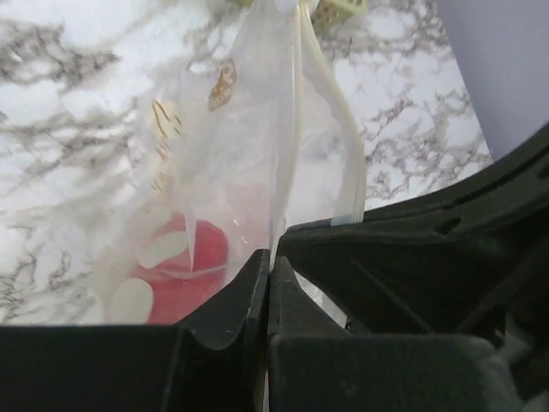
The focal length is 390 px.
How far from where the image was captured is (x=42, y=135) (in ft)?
1.200

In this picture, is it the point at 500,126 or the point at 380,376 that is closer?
the point at 380,376

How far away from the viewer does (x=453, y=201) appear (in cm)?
13.7

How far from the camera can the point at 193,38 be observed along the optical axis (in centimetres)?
44.8

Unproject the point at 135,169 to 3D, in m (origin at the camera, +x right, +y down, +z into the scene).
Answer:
(-0.144, -0.037, 0.402)

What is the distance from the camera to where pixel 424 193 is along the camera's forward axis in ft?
1.995

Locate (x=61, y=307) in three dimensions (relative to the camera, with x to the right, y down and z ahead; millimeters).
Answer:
(-198, 94, 357)

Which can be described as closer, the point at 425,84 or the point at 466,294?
the point at 466,294

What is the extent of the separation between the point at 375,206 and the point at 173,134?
298mm

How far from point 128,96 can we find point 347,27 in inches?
13.30

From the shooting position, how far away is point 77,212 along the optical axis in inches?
14.65

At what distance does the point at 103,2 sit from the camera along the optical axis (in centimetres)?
40.6

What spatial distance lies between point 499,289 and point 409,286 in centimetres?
3.6

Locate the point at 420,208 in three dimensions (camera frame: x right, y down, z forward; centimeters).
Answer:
(5.6, 0.1, 14.5)

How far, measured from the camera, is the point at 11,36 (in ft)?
1.191

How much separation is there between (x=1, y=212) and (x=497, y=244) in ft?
1.264

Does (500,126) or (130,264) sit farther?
(500,126)

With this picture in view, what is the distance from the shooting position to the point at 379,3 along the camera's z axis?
60.2cm

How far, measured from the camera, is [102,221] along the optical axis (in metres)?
0.382

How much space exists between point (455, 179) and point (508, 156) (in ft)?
1.842

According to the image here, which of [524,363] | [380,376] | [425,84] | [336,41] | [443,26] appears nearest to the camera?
[380,376]

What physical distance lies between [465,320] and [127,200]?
0.346 meters

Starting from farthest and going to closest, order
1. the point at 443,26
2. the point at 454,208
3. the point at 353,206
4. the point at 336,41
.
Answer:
the point at 443,26 > the point at 336,41 > the point at 353,206 > the point at 454,208
